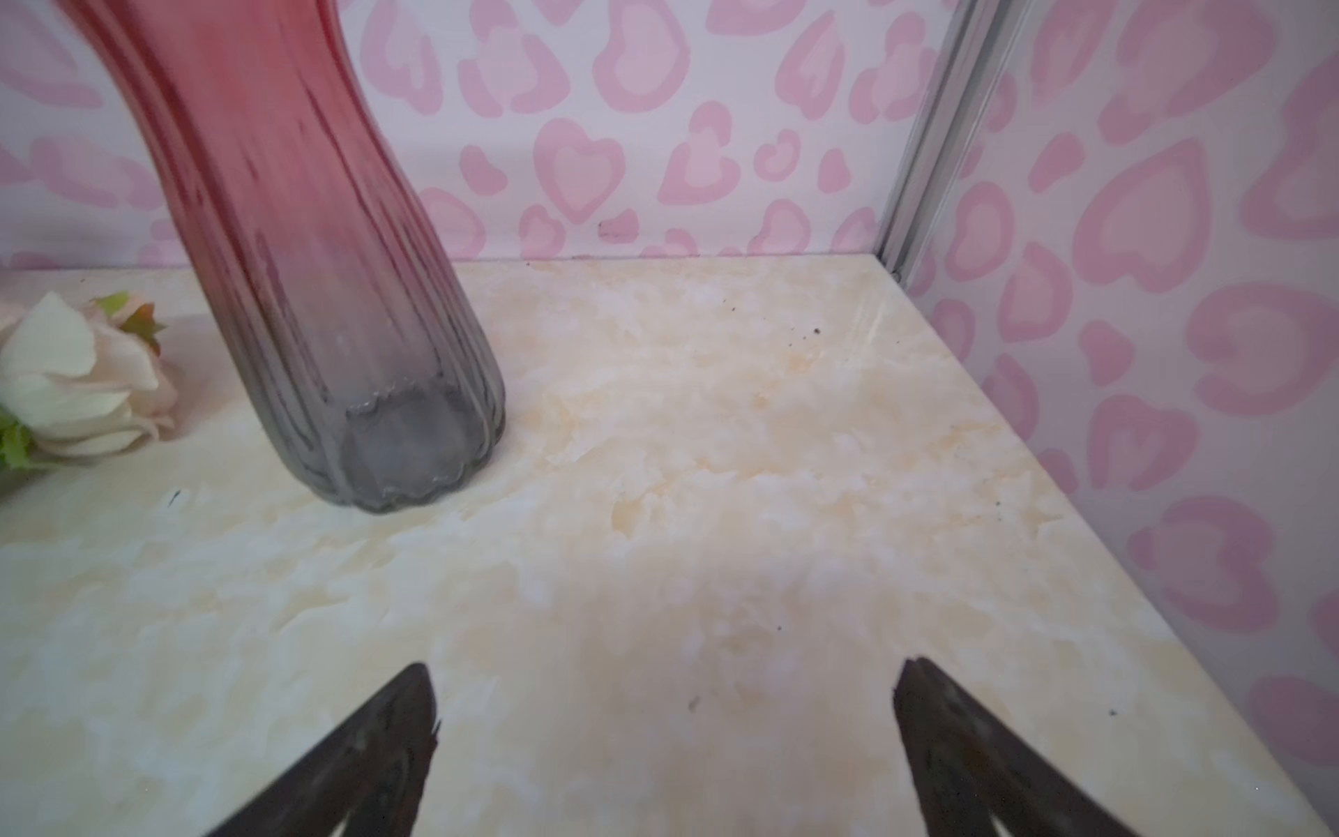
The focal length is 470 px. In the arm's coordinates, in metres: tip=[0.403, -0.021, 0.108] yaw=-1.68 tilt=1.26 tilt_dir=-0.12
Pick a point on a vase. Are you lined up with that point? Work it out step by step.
Vase: at (356, 341)
Spot straight below the gripper: (655, 789)
Error right in the image ≈ -0.112 m
Error up in the image ≈ 0.112 m
Image right, in the arm's axes = (cos(yaw), sin(yaw)) = (cos(-1.68), sin(-1.68)) = (-0.109, -0.994)
Image up, in the arm's axes = (-sin(yaw), cos(yaw)) = (0.994, -0.109)
Move = error right * image right + error up * image up = -0.112 * (-0.109, -0.994) + 0.112 * (0.994, -0.109) = (0.124, 0.099) m
New position = tip + move = (0.403, -0.021) + (0.124, 0.099) = (0.527, 0.078) m
Length of the move = sqrt(0.124^2 + 0.099^2) = 0.159 m
Lined up (within 0.02 m)? 0.159 >= 0.02, so no
